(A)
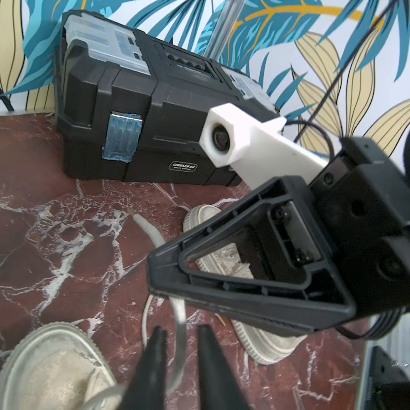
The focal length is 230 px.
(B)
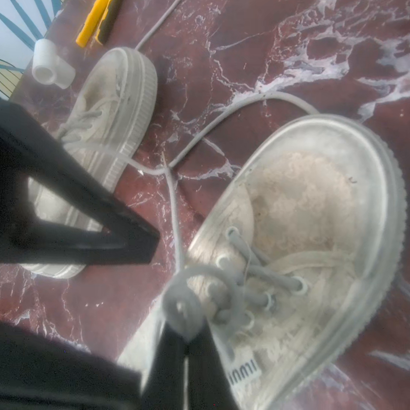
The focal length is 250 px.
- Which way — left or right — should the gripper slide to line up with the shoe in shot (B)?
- Right
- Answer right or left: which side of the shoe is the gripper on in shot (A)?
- Left
